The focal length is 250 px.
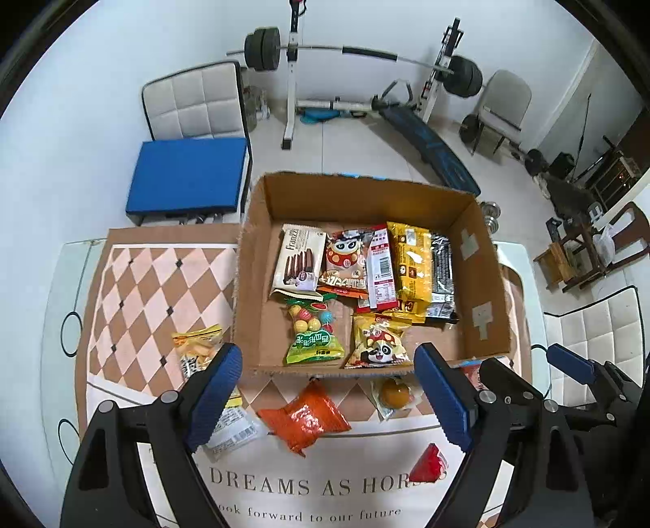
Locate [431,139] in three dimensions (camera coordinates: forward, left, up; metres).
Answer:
(1.413, -0.716, 0.932)

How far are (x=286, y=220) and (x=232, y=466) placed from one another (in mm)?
399

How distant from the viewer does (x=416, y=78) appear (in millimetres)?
1370

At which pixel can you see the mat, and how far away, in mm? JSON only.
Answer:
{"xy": [134, 293], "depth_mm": 346}

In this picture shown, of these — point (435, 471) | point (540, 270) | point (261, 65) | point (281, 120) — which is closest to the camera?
point (435, 471)

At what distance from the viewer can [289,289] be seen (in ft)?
1.090

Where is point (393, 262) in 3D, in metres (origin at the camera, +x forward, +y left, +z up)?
(0.365, -0.099, 0.019)

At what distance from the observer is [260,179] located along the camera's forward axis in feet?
1.021

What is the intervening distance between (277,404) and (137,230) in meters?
0.423

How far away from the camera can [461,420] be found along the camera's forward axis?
6.3 centimetres

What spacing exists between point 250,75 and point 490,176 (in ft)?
6.797

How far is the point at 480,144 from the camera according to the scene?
1.802 meters

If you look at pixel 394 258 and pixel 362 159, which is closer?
pixel 394 258

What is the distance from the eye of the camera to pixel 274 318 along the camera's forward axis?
0.346 m

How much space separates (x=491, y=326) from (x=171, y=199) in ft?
2.965

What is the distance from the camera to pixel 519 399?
8.7 centimetres

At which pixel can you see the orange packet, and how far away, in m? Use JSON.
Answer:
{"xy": [304, 418], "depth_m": 0.280}

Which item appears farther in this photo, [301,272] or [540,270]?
[540,270]

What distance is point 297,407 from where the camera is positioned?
0.288 m
